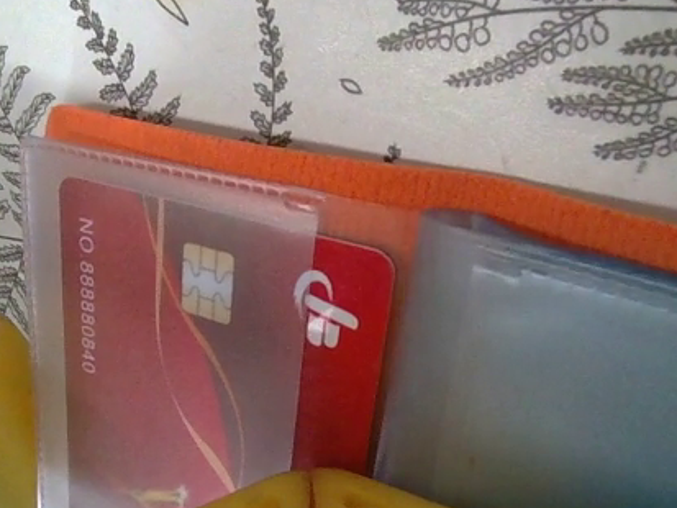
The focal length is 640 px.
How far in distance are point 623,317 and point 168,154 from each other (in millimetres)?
64

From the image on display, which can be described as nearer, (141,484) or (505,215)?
(505,215)

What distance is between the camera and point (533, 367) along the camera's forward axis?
0.070m

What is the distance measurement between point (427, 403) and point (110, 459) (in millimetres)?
59

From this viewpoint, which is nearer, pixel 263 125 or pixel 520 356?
pixel 520 356

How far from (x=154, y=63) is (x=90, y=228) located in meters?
0.028

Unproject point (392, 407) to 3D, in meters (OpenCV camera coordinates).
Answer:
(0.007, 0.019, 0.081)

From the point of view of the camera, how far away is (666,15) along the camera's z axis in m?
0.066

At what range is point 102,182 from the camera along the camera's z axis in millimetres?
92

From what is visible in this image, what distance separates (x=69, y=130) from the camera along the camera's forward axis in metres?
0.103

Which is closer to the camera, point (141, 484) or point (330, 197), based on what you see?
point (330, 197)

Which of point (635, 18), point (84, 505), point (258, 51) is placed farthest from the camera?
point (84, 505)

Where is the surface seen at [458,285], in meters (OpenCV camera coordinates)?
(0.013, 0.004, 0.072)

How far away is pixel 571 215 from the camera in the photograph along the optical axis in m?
0.072

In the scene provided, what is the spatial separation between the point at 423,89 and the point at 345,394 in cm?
4.1

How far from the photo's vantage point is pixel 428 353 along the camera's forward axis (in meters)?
0.075

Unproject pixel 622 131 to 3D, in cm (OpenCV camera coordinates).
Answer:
(3.1, -1.3, 7.1)

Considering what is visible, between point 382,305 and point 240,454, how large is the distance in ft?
0.114

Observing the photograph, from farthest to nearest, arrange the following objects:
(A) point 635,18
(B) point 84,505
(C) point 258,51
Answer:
(B) point 84,505, (C) point 258,51, (A) point 635,18

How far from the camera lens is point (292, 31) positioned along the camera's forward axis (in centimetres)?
8.7

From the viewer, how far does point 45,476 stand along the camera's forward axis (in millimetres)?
116

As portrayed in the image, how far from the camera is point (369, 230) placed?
7.9 cm

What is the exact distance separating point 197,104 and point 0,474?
0.231 feet
